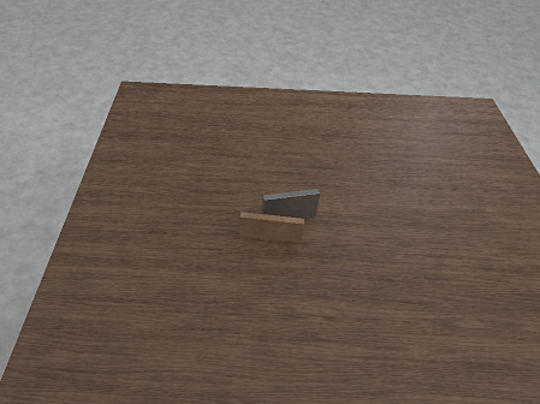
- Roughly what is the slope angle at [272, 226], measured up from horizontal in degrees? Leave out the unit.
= 88
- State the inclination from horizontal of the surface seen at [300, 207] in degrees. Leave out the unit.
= 90
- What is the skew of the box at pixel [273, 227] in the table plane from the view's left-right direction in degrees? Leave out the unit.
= 4
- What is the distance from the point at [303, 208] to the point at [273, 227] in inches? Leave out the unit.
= 4
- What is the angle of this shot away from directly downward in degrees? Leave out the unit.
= 48
